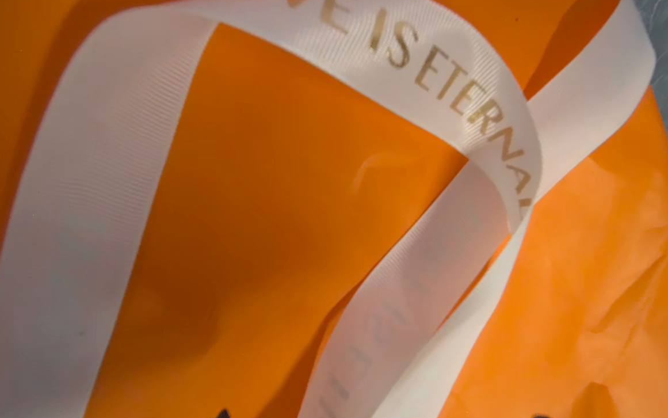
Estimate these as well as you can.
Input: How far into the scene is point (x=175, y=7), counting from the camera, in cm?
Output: ~9.0 centimeters
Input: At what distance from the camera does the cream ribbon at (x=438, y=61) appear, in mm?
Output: ~93 millimeters
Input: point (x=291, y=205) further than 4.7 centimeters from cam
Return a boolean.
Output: true
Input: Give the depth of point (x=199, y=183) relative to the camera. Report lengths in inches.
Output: ~4.1 inches
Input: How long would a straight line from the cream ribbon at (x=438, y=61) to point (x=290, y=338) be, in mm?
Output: ~83 millimeters
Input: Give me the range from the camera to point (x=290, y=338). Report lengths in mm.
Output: ~118 millimeters
